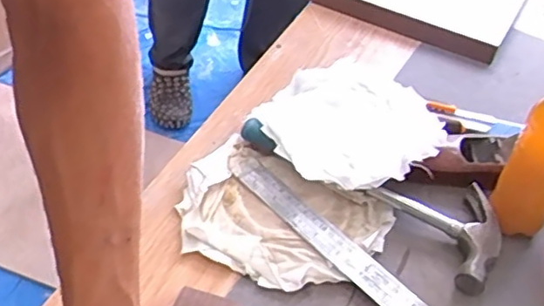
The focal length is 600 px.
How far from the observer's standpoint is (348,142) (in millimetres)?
581

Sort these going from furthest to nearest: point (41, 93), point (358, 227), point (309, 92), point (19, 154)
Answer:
point (19, 154) > point (309, 92) > point (358, 227) > point (41, 93)

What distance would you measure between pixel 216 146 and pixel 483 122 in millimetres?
287

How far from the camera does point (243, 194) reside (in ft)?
1.785

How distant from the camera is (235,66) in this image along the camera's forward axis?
167.5 centimetres

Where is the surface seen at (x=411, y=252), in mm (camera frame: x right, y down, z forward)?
(124, 88, 536)

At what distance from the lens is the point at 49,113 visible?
330mm

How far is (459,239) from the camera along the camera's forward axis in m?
0.536

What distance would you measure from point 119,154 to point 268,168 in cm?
23.8

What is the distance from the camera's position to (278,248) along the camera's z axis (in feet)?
1.669

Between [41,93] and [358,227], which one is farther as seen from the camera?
[358,227]

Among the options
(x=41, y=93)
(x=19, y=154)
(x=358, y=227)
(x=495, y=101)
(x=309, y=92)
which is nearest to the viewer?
(x=41, y=93)

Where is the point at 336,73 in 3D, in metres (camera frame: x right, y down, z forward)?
(0.071, -0.086, 0.655)

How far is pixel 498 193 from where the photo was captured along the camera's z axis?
1.835 ft

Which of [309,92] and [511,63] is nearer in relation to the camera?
[309,92]

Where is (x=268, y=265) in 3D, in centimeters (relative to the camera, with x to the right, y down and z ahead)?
(-0.3, 9.3, 49.8)

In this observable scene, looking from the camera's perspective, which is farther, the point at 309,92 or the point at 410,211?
the point at 309,92

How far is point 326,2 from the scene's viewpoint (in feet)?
2.700

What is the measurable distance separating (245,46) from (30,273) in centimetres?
75.4

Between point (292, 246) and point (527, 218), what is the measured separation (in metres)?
0.219

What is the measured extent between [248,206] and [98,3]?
0.273 metres

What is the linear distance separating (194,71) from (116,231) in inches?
52.52

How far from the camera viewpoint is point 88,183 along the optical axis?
338 millimetres
